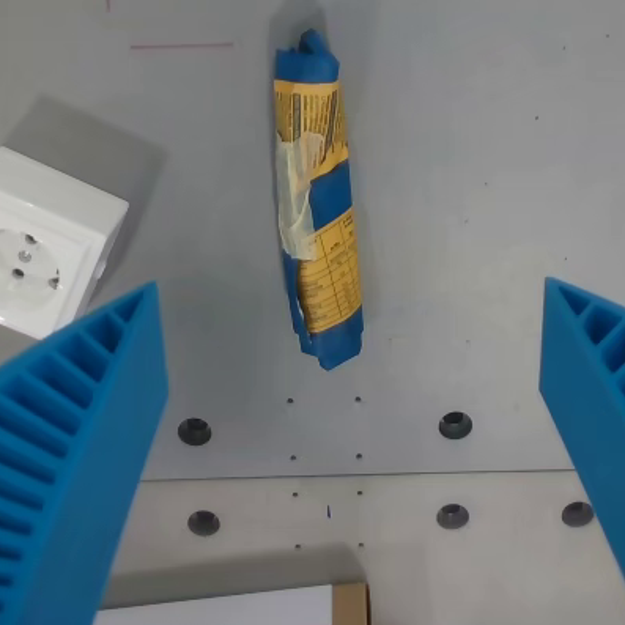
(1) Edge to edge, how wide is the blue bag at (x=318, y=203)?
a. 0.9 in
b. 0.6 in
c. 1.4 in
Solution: c.
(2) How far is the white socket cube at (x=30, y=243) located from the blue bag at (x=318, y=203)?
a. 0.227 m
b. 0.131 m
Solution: b.
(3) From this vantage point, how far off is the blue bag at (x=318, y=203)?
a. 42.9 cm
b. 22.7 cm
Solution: a.
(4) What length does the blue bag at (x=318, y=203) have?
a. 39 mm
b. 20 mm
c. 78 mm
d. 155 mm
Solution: d.
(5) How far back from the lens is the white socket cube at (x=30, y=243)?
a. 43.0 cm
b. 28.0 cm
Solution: a.
